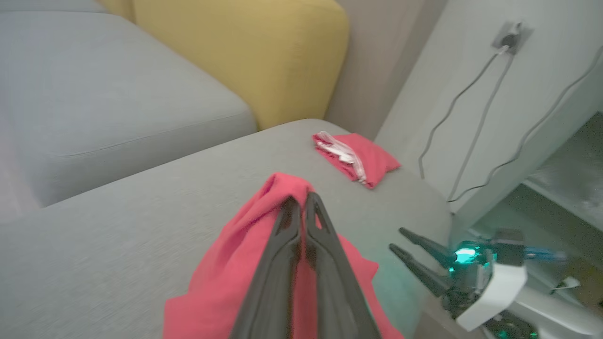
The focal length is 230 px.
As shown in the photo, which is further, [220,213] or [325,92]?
[325,92]

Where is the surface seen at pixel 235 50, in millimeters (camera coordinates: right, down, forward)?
(-228, -445, 784)

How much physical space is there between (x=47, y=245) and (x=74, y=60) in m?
0.69

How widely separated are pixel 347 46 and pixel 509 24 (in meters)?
0.52

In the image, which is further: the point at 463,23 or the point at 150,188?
the point at 463,23

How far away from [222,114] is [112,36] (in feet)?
2.09

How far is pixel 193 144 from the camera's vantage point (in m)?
0.63

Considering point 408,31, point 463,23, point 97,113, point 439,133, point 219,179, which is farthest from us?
point 439,133

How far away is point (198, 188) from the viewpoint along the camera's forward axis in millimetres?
399

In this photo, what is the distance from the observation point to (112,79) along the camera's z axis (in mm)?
626

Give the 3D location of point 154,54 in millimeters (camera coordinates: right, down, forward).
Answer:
(-545, -465, 832)

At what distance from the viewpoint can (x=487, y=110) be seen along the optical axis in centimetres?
82.4

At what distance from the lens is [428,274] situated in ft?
0.94

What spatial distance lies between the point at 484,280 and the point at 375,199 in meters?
0.27

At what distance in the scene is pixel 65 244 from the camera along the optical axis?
0.919 ft

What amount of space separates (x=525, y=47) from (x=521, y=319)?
89.5 cm

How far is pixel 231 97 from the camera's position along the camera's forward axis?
30.01 inches

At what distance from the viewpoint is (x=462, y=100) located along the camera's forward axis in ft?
2.82

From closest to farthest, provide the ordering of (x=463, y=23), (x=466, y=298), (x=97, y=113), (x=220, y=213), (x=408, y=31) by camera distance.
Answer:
1. (x=466, y=298)
2. (x=220, y=213)
3. (x=97, y=113)
4. (x=408, y=31)
5. (x=463, y=23)

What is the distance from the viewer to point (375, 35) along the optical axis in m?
0.76

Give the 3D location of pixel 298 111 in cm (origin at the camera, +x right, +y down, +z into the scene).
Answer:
(-0.9, -24.8, 83.6)

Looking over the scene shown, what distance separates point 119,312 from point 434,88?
43.47 inches

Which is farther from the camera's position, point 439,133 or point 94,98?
point 439,133
